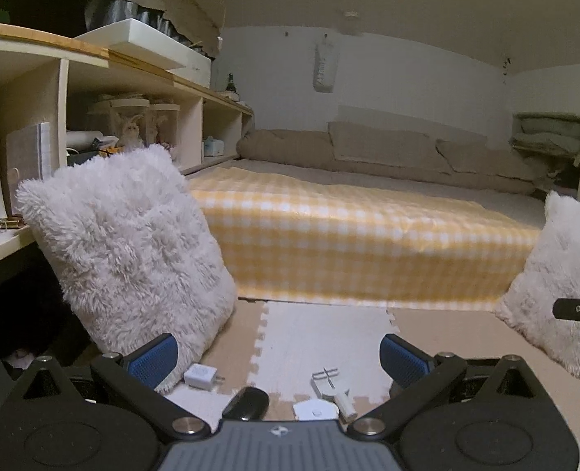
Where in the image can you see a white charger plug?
(200, 375)

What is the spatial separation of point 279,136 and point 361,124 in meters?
0.562

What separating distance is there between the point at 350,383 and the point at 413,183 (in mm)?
1388

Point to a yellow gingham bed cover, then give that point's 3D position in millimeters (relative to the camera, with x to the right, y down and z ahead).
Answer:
[361,228], at (147, -16, 618)

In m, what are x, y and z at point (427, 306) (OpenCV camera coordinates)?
(0.341, 0.170, 0.690)

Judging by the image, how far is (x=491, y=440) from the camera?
4.4cm

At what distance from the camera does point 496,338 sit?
0.565 m

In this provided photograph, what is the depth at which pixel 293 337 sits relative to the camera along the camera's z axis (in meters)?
0.575

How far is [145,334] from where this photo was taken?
37.8cm

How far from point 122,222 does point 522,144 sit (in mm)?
2490

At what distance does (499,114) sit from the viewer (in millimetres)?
1826

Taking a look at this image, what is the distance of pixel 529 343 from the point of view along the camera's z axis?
53.5cm

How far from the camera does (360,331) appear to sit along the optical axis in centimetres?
60.1

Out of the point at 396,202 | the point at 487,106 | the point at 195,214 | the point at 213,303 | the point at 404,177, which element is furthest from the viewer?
the point at 487,106

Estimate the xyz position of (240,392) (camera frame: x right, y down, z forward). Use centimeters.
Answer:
(-7.0, 22.5, 39.7)

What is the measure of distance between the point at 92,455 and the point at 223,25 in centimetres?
229.1

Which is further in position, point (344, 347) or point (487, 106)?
point (487, 106)

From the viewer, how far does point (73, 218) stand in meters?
0.314

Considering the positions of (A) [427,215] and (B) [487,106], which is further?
(B) [487,106]
